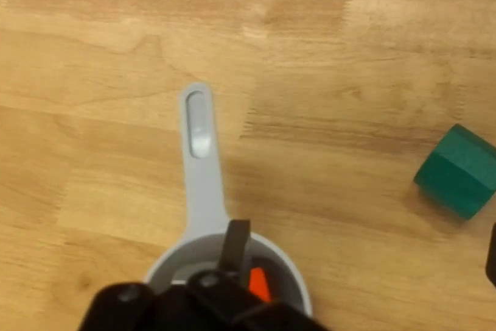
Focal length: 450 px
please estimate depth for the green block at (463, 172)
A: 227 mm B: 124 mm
A
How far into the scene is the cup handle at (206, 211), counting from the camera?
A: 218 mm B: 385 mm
A
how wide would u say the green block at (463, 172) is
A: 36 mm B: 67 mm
A
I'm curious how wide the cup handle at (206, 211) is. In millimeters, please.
18 mm
